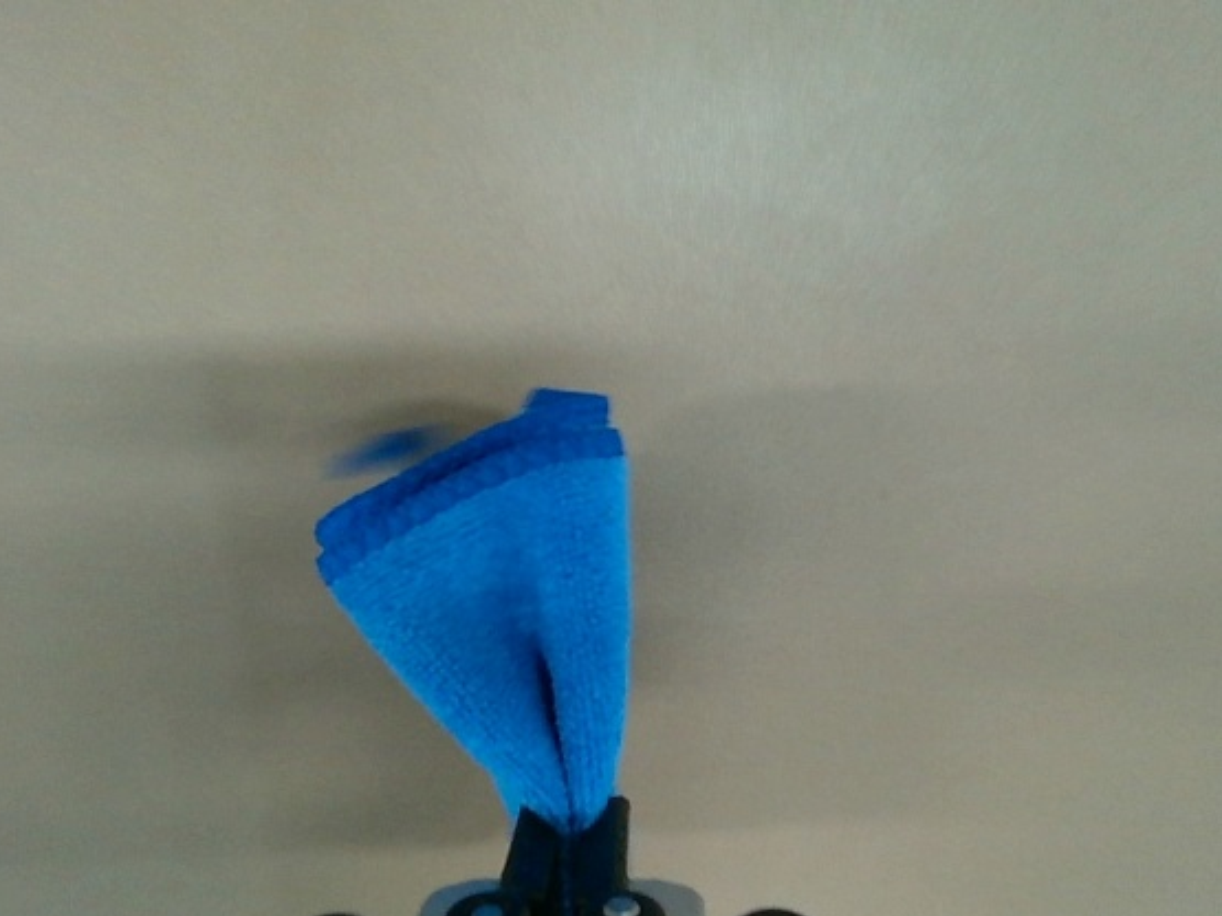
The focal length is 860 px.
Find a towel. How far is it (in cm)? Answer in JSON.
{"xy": [476, 566], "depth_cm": 15.5}
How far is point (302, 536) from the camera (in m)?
0.259
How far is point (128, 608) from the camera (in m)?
0.263
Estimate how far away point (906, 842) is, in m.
0.303
